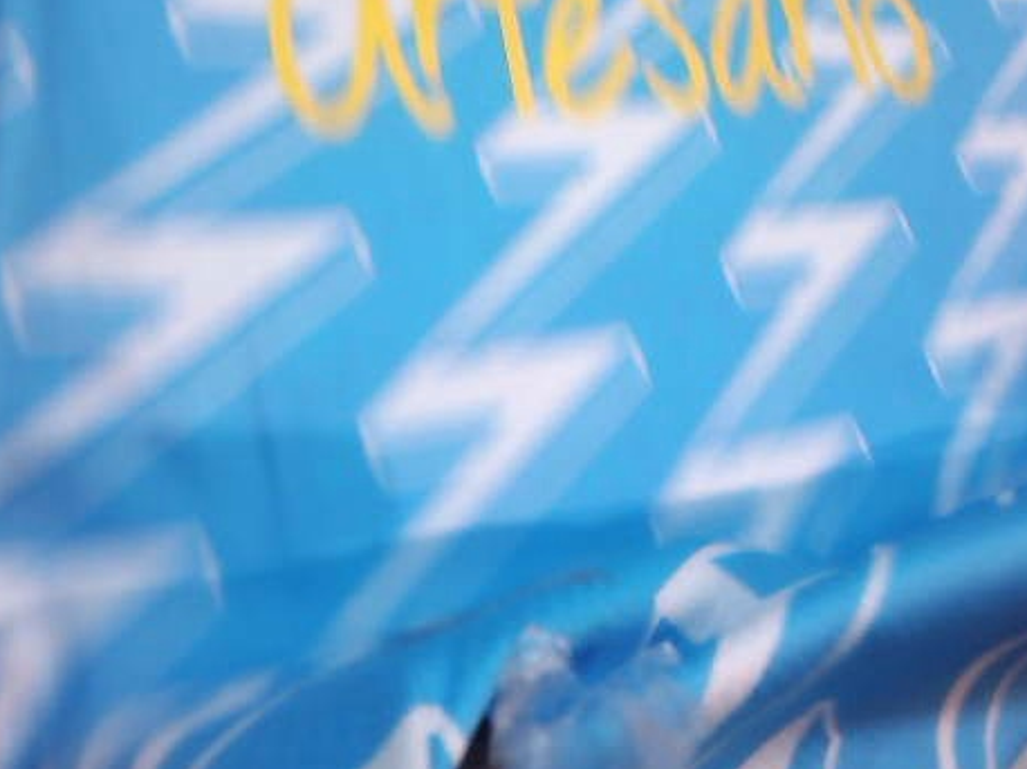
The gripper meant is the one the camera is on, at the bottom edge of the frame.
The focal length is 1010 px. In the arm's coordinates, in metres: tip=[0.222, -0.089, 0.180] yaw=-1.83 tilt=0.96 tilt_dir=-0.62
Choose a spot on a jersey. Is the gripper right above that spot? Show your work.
Jersey: at (539, 245)
Going straight down, the gripper lands at: (168, 729)
Gap right in the image ≈ 0.088 m
Gap up in the image ≈ 0.139 m
Image right, in the arm's axes = (cos(yaw), sin(yaw)) = (cos(-1.83), sin(-1.83)) = (-0.256, -0.967)
Image up, in the arm's axes = (-sin(yaw), cos(yaw)) = (0.967, -0.256)
Move = gap right × image right + gap up × image up = 0.088 × (-0.256, -0.967) + 0.139 × (0.967, -0.256) = (0.112, -0.121) m
New position = tip + move = (0.222, -0.089) + (0.112, -0.121) = (0.334, -0.210) m
Distance to move = √(0.112² + (-0.121)²) = 0.165 m
Lined up (within 0.02 m)? 0.165 ≥ 0.02, so no
